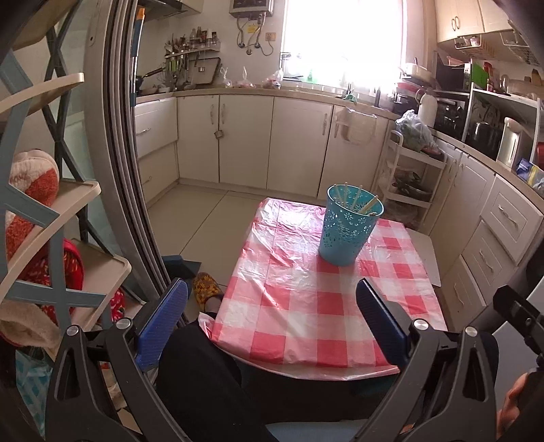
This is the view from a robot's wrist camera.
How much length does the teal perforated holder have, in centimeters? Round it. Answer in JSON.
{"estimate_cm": 20}
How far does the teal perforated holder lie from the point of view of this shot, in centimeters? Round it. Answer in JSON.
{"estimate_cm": 40}
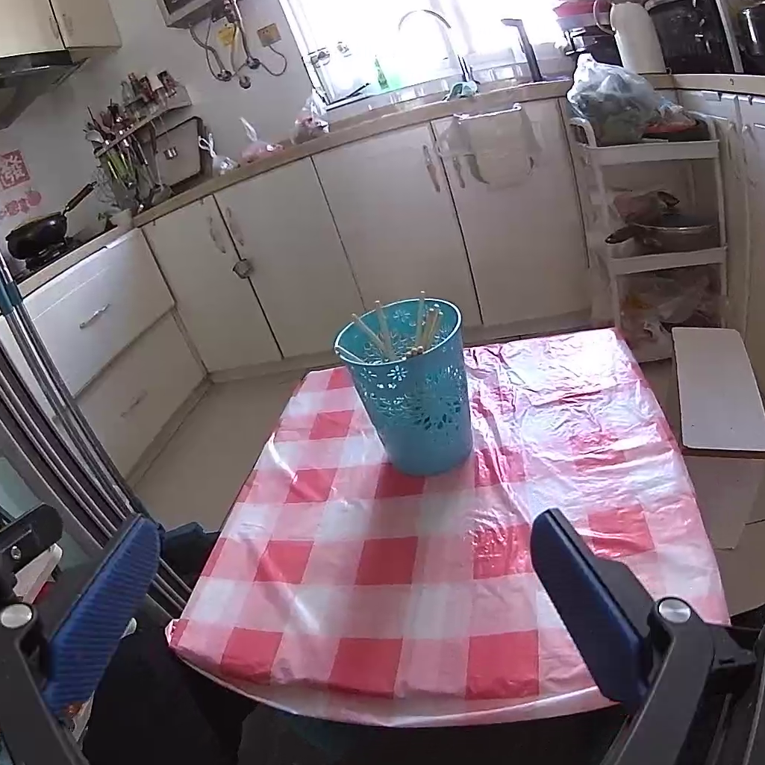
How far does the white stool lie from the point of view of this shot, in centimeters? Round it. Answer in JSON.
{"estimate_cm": 58}
